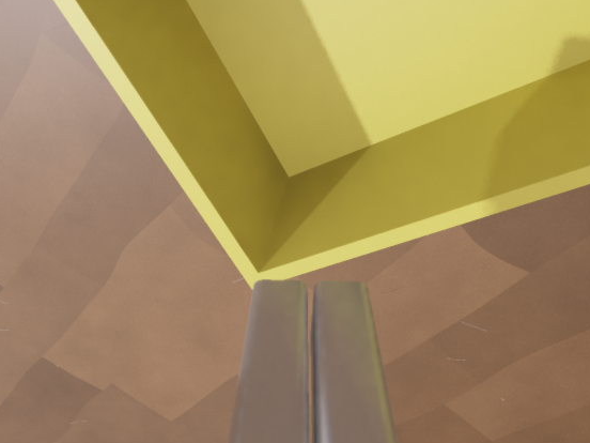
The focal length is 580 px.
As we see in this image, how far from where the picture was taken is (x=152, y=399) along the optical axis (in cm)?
30.0

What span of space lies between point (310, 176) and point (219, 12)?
2.38 inches

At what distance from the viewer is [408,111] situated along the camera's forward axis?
0.618 feet

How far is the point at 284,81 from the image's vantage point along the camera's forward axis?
0.620 feet

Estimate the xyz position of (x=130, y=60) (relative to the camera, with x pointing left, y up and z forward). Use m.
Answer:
(0.040, 0.039, 0.140)

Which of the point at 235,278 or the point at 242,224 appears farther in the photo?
the point at 235,278

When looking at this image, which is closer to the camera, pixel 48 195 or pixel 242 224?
pixel 242 224

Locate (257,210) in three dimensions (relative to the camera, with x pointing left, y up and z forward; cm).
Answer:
(1.2, 0.3, 17.7)

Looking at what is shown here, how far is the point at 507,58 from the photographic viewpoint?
0.174 metres

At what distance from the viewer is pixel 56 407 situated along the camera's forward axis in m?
0.317

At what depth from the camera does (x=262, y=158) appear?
0.193 meters

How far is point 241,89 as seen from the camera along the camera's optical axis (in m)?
0.193

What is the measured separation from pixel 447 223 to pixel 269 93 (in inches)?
3.09

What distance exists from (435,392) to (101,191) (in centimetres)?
17.1

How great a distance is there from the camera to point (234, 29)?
0.596 ft

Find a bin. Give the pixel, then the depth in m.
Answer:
(361, 95), 0.188 m

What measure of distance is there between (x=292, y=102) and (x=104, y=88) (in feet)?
0.221
